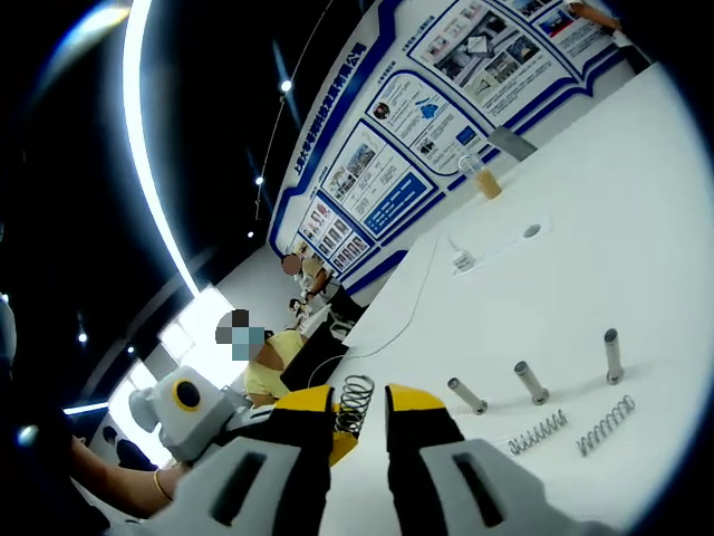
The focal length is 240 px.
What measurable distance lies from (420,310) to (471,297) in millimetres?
161

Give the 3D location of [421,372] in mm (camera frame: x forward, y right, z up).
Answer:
(340, 95, -152)

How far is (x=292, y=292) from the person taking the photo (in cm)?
498.9

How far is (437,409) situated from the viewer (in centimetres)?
7.9

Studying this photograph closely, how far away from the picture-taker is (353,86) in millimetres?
1780

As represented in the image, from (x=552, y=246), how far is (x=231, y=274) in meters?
5.211

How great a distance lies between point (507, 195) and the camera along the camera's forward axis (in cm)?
59.5

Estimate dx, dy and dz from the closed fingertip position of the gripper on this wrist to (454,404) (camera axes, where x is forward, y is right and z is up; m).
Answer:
(0.105, 0.106, -0.090)

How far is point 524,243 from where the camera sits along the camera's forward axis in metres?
0.352

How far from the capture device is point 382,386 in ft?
1.294

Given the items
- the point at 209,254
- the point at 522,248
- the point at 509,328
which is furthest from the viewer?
the point at 209,254

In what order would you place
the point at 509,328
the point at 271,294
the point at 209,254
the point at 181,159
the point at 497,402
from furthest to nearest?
the point at 271,294 → the point at 209,254 → the point at 181,159 → the point at 509,328 → the point at 497,402

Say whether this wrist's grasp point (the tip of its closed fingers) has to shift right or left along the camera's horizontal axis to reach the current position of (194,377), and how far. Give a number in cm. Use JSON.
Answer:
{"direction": "left", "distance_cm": 14.5}

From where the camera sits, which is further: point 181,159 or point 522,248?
point 181,159

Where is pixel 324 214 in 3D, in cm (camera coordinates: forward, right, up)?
(331.2, -53.7, 89.0)

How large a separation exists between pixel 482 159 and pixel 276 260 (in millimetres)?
4565

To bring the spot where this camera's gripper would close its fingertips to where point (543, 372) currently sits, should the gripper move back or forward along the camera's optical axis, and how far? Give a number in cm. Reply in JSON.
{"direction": "forward", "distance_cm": 3.6}

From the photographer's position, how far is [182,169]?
2.016 meters

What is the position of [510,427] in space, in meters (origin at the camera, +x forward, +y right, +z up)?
(0.148, 0.136, -0.137)

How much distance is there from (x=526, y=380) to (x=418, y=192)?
7.920 feet

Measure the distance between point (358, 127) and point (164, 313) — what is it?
472.9 cm

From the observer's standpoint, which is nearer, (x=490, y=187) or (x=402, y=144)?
(x=490, y=187)

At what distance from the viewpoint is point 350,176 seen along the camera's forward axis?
261.4 cm

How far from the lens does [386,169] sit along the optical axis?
7.570 feet

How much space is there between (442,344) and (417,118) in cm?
211.0

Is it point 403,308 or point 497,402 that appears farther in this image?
point 403,308

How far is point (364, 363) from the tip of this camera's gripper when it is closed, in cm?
44.4
